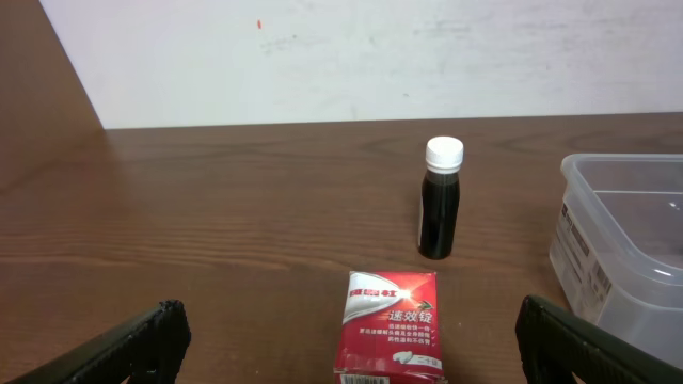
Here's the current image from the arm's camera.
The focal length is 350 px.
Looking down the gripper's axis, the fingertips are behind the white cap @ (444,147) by 7.8 in.
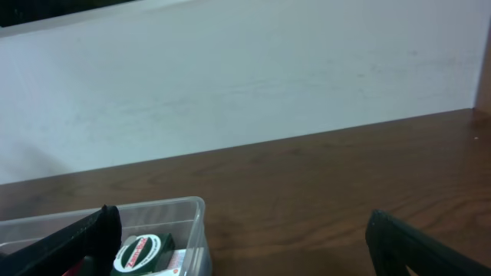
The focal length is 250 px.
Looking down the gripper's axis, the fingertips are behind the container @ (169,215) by 6.9 in.
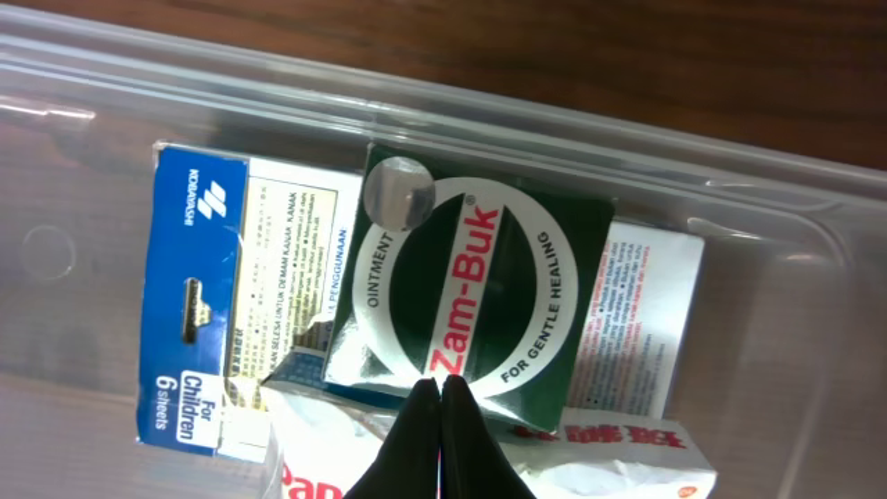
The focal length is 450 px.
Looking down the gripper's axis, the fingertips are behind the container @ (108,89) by 3.9 in.
